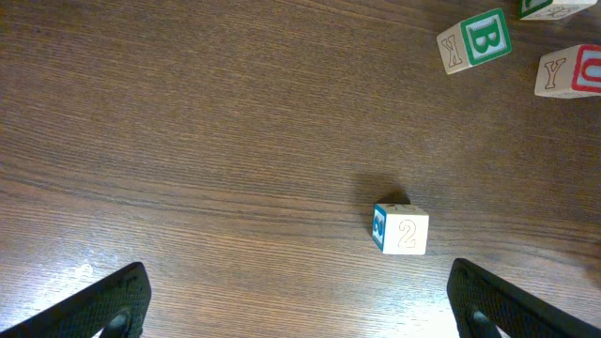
- hey which is nearer the gripper tips, the pale block seen at (568, 76) or the number block seen at (399, 228)? Answer in a sentence.
- Between the number block seen at (399, 228) and the pale block seen at (568, 76), the end-of-arm tool is nearest to the number block.
